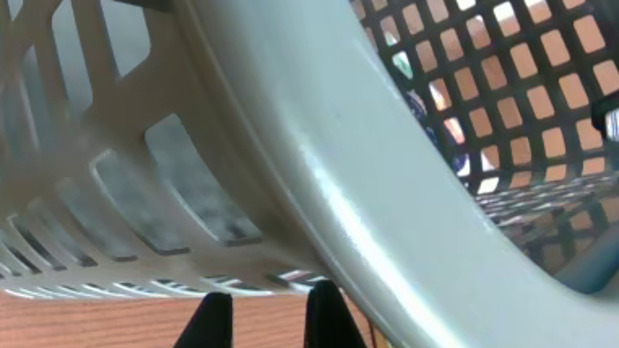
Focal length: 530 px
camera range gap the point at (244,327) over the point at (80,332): 9.1cm
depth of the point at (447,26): 39.9cm
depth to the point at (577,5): 35.3cm
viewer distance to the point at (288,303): 42.5cm
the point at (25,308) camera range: 27.2cm
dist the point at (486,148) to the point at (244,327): 20.9cm
